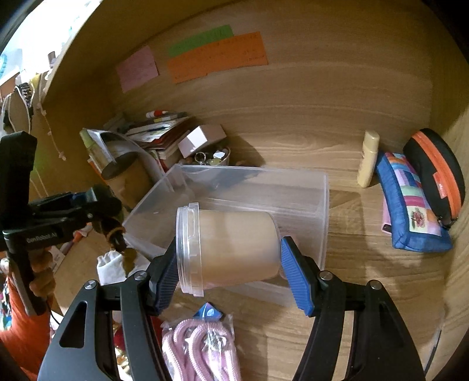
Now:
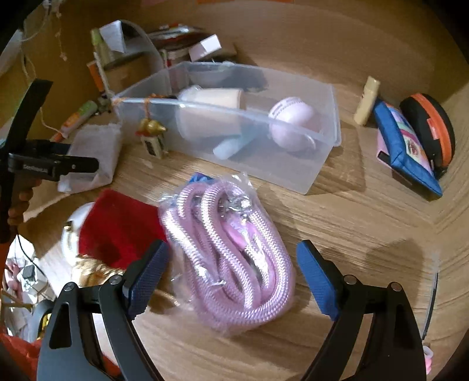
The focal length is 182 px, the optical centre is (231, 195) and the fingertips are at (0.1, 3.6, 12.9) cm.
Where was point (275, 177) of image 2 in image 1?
[273, 296]
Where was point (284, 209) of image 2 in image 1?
[279, 325]
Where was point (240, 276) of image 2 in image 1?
out of view
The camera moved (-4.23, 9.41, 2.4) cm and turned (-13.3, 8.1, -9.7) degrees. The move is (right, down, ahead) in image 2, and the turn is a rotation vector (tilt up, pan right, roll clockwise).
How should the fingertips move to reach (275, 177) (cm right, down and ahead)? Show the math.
Same point in image 1: (273, 296)
Lens distortion: too large to triangulate
Estimated depth ~ 17.4 cm
Right of the camera = (x - centre x) * depth / focal length = (275 - 231) * 17.4 / 182 = 4.2 cm
Down from the camera = (y - centre y) * depth / focal length = (177 - 195) * 17.4 / 182 = -1.7 cm
From the fingertips = (right, down, depth) - fingertips = (4.2, -1.7, 17.4) - (0.1, 3.6, 12.9) = (4.1, -5.3, 4.5) cm
Would closing now pinch that exact spot? no
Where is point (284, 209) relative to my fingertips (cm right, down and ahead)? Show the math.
Same point in image 1: (279, 325)
Lens distortion: too large to triangulate
Estimated depth ~ 16.5 cm
Right of the camera ~ 4.9 cm
Down from the camera ~ 1.4 cm
From the fingertips = (right, down, depth) - fingertips = (4.9, 1.4, 16.5) - (0.1, 3.6, 12.9) = (4.8, -2.2, 3.6) cm
Would closing now pinch that exact spot? no
